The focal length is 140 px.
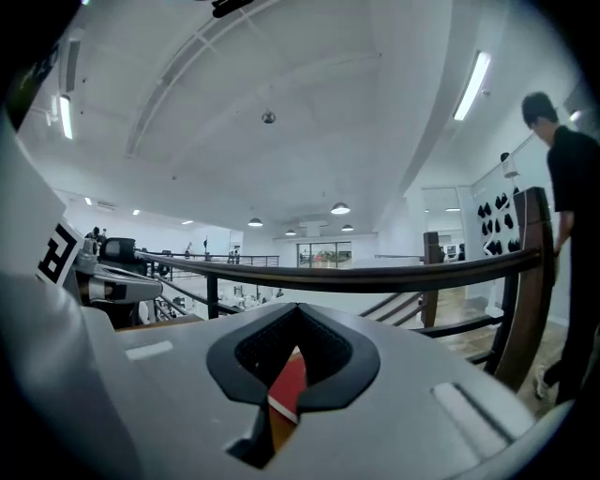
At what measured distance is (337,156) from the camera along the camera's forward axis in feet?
10.44

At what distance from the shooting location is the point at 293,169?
3.67 m

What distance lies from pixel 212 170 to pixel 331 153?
3237 mm

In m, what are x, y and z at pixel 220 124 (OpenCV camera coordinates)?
(-1.544, -2.150, 2.096)

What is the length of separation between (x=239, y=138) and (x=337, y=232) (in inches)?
198.67

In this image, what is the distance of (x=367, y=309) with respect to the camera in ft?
5.27

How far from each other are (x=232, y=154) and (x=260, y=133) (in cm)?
96.0

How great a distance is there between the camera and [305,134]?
2.58 metres

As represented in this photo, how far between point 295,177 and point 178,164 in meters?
3.39

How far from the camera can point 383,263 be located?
169.1cm

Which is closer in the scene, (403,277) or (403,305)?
(403,277)

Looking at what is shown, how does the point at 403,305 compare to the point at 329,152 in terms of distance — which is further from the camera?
the point at 329,152

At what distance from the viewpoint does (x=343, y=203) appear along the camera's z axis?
3661 mm

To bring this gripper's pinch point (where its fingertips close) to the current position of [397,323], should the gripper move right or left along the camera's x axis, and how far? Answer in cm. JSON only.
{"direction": "right", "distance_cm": 122.0}

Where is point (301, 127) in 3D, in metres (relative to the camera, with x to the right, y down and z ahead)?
(0.019, -2.136, 2.417)

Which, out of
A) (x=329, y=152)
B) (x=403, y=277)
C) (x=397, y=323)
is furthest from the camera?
(x=329, y=152)

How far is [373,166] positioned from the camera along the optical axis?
135.49 inches

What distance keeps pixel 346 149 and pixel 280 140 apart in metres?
1.53

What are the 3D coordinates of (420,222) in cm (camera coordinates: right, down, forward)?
(229.1, -23.6, 221.1)

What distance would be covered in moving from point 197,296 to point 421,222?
11.049 ft

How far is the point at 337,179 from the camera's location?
411.1 centimetres

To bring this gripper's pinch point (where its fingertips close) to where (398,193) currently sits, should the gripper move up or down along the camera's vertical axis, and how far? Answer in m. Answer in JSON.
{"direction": "up", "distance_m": 0.860}

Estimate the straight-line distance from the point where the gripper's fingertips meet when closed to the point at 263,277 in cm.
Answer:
47.0

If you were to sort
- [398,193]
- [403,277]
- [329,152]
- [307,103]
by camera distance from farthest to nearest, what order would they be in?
1. [329,152]
2. [398,193]
3. [307,103]
4. [403,277]

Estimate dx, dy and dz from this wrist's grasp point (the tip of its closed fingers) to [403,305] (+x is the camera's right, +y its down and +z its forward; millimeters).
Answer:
(1294, 824, 1316)

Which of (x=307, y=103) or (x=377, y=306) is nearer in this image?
(x=377, y=306)

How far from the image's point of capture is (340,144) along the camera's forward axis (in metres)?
2.84
